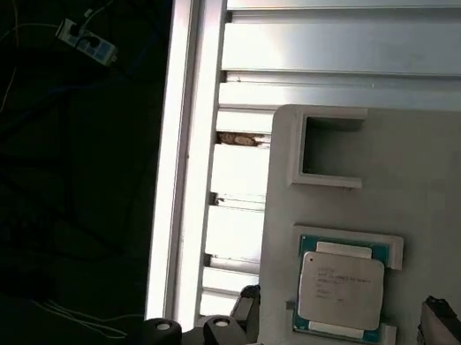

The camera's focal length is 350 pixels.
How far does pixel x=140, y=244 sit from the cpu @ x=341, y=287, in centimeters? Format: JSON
{"value_cm": 87.2}
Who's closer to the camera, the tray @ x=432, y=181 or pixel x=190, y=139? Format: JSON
{"value": "tray @ x=432, y=181"}
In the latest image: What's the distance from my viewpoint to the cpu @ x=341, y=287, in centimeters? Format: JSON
{"value_cm": 18.7}
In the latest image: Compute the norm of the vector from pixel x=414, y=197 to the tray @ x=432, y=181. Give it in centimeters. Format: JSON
{"value_cm": 1.2}
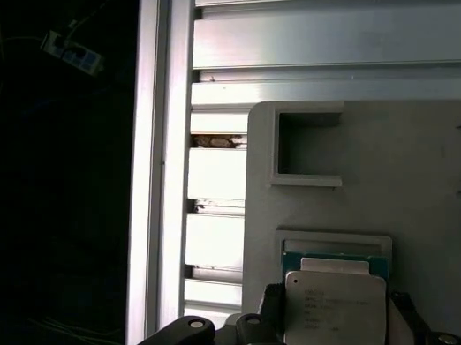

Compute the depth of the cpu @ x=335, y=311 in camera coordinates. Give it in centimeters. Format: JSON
{"value_cm": 14.5}
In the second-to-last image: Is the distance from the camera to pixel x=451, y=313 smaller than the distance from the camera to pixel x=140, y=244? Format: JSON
{"value": true}
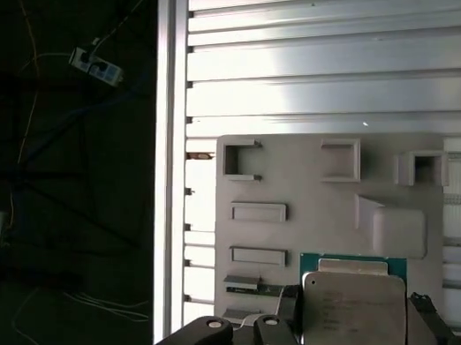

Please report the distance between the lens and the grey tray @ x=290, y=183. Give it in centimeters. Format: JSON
{"value_cm": 34.9}
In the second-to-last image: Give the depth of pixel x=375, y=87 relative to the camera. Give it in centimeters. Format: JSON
{"value_cm": 19.0}
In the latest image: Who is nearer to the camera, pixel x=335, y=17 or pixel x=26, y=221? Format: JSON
{"value": "pixel x=335, y=17"}
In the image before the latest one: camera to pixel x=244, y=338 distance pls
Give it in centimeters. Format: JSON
{"value_cm": 10.6}
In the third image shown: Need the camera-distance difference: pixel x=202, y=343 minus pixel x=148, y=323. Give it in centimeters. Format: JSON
{"value_cm": -106.2}
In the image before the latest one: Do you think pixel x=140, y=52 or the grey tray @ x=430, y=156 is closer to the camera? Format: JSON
{"value": "grey tray @ x=430, y=156"}
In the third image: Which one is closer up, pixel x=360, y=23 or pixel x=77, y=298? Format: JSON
{"value": "pixel x=360, y=23"}
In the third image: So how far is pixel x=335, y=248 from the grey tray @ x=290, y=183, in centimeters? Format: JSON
{"value_cm": 7.5}
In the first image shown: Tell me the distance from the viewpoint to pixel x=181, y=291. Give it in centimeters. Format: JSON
{"value_cm": 22.2}
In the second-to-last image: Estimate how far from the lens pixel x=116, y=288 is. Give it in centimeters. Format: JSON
{"value_cm": 100.0}
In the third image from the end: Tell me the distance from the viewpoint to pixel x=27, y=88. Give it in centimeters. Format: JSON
{"value_cm": 110.6}
